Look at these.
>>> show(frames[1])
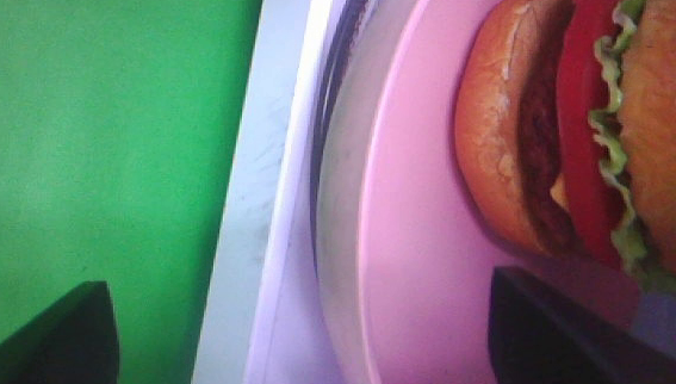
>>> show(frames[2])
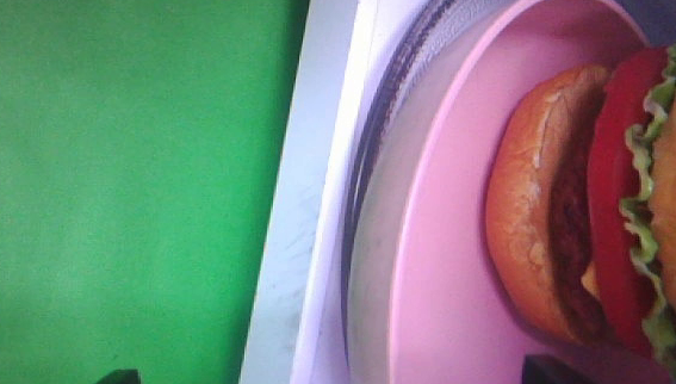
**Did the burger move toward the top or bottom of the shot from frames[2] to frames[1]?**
top

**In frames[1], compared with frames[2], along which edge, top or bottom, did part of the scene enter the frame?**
bottom

